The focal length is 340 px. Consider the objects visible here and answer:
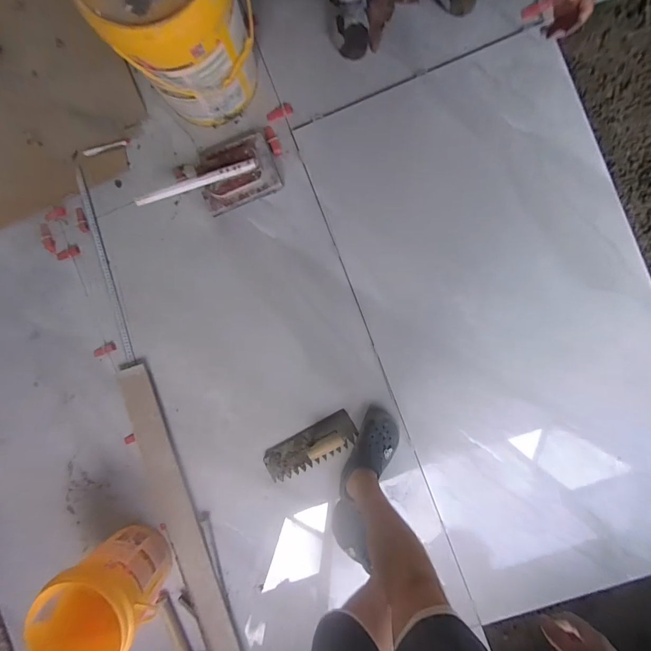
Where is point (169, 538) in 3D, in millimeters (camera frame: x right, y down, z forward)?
(-458, 628, 1003)

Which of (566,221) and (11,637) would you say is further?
(11,637)

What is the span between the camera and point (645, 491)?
3.164 feet

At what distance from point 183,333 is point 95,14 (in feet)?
2.42

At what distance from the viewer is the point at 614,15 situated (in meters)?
0.93

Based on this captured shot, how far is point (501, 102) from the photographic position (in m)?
0.96

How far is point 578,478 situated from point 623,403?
253 millimetres

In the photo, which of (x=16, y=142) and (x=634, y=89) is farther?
(x=16, y=142)

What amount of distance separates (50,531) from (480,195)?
5.690 feet

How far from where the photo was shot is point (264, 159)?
0.94 metres

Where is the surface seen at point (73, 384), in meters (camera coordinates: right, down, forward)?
(-0.757, 0.179, 1.023)

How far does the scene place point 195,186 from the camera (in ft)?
3.00

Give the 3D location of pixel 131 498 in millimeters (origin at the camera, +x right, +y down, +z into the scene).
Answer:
(-583, 518, 1021)

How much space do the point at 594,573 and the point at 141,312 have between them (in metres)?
1.51

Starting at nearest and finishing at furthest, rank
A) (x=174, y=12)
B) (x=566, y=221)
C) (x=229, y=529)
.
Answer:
(x=174, y=12) < (x=566, y=221) < (x=229, y=529)

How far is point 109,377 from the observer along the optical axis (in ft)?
3.30

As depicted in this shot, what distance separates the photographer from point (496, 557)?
1.02 meters

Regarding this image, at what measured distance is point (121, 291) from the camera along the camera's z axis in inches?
40.28

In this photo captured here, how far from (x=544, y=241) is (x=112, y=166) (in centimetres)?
126.3

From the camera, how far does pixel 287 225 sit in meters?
0.99

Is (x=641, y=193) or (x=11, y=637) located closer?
(x=641, y=193)

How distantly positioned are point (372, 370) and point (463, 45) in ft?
3.08

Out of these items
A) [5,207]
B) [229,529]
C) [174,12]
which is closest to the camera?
[174,12]
